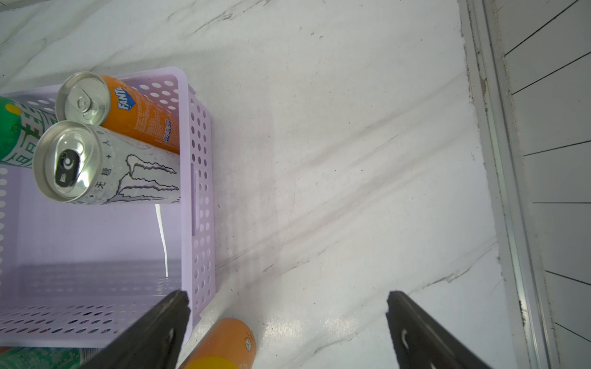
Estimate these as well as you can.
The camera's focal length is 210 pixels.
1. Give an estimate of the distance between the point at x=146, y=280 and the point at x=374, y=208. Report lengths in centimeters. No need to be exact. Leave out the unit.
32
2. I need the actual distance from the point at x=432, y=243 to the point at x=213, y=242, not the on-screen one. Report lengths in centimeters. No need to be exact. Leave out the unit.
27
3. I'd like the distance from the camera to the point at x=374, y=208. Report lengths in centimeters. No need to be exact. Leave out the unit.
26
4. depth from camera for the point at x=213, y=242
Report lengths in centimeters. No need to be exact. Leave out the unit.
27
